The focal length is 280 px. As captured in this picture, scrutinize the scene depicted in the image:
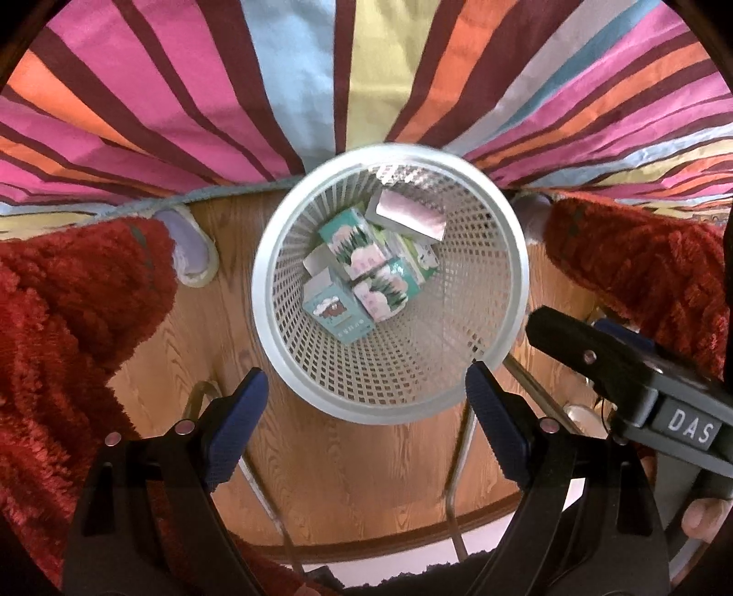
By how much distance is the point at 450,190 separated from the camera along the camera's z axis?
0.779 feet

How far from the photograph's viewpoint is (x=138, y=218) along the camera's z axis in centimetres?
17.2

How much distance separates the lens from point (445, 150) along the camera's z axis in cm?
19.2

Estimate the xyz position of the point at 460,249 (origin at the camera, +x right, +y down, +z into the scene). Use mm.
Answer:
(111, -58, 317)

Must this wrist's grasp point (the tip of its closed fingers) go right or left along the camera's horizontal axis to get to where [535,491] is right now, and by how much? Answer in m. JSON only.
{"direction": "right", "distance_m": 0.039}

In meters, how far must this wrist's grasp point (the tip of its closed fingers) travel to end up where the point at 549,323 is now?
0.085

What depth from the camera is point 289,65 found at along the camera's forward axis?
0.079 metres

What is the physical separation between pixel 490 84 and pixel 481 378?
131mm

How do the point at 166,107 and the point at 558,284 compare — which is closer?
the point at 166,107

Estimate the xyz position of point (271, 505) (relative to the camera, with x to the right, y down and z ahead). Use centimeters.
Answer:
(-22.9, 50.0, 51.9)

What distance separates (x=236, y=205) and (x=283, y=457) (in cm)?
47.8

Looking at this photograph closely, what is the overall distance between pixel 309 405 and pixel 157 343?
0.299 metres

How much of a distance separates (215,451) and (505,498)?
3.352 feet

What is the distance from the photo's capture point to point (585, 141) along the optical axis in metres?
0.127

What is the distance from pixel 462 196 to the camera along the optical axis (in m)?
0.236

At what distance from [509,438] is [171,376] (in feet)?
1.752

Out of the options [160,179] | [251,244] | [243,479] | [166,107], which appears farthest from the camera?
[243,479]

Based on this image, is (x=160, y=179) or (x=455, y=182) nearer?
(x=160, y=179)

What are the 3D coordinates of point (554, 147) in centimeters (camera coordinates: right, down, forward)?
(13.9, -11.2, 15.2)

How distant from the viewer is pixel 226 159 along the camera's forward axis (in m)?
0.160

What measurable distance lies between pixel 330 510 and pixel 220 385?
1.406 ft

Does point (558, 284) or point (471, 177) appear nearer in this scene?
point (471, 177)

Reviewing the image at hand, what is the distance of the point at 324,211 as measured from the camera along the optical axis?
10.91 inches

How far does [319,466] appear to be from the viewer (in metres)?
0.512

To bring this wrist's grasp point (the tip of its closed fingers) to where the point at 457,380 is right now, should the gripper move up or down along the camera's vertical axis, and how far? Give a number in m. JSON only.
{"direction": "down", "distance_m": 0.047}

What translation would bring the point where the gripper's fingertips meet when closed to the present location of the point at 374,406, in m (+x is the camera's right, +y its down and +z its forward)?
(0.008, 0.066, 0.119)

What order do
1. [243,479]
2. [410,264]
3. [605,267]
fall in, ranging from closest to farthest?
1. [605,267]
2. [410,264]
3. [243,479]
